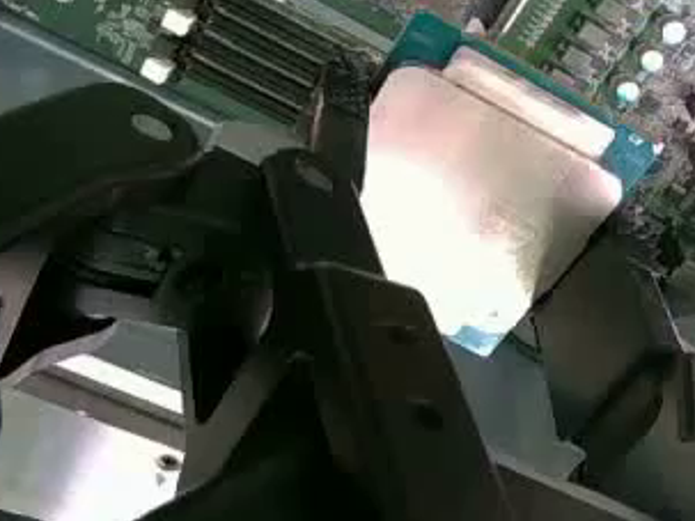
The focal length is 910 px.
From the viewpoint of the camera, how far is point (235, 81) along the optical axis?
336mm

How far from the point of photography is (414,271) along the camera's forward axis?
155 mm

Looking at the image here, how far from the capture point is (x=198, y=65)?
1.089 ft

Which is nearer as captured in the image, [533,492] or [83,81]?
[533,492]

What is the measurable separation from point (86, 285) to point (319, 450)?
0.123 ft

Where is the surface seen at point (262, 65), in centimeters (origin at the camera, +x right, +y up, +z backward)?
(-3.0, 7.1, -33.1)

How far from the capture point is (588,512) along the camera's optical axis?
0.086 m

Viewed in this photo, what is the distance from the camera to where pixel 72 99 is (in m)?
0.101

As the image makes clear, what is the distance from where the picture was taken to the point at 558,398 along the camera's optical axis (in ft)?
0.460

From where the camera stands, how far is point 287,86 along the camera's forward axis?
33.6 centimetres

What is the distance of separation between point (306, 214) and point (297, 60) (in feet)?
0.782

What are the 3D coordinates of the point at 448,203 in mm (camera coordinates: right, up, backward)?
(16, 9, -147)

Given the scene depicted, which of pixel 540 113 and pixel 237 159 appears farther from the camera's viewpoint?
pixel 540 113

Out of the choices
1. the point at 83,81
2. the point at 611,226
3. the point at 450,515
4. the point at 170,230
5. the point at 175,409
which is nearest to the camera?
the point at 450,515

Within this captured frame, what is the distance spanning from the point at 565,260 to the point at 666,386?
0.040 meters

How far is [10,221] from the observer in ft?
0.268

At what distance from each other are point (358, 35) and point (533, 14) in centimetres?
6.2

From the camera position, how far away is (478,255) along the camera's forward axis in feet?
0.500

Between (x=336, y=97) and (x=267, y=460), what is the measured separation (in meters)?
0.070

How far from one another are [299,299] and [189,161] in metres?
0.024

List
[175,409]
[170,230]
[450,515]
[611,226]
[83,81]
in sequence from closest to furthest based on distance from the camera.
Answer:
1. [450,515]
2. [170,230]
3. [611,226]
4. [175,409]
5. [83,81]

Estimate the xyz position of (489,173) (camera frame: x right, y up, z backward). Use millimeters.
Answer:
(23, 14, -143)

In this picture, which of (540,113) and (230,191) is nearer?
(230,191)
